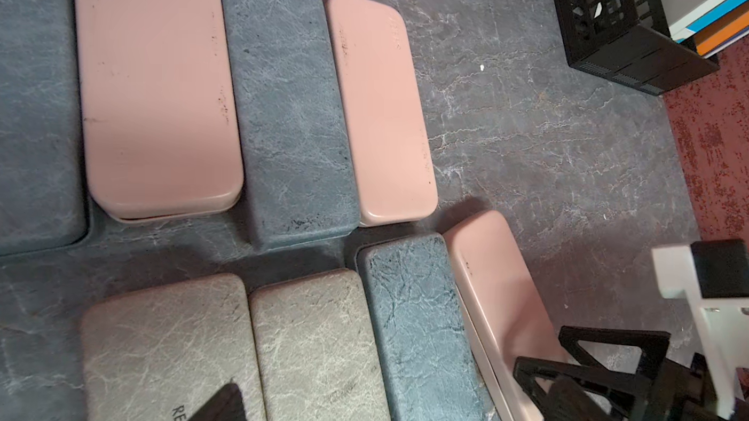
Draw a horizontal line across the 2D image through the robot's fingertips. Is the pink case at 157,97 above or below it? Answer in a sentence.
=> The pink case at 157,97 appears above the robot's fingertips in the 2D image.
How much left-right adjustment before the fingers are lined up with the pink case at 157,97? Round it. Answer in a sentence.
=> Taken left-right from the claw, the pink case at 157,97 is located 0.12 metres left.
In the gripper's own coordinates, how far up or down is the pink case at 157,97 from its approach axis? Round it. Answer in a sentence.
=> The up/down offset of the pink case at 157,97 from the tool axis, in the gripper's own frame, is 0.05 metres up.
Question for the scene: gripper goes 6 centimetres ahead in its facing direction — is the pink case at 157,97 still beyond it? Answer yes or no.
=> yes
